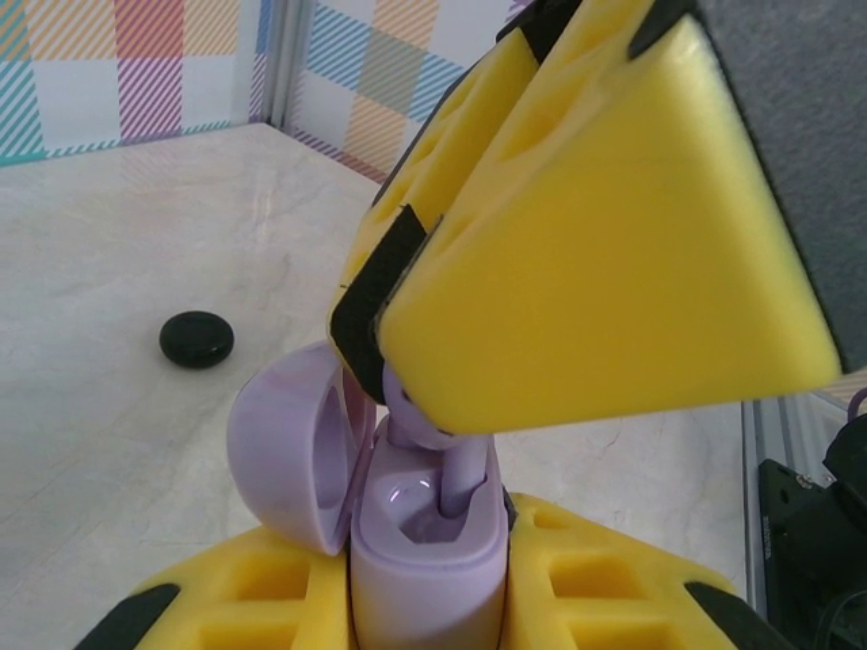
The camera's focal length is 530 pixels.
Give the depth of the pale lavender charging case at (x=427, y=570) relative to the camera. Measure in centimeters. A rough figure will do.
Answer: 6 cm
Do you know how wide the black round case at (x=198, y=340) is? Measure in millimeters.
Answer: 48 mm
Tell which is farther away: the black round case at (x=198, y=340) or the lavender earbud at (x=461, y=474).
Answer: the black round case
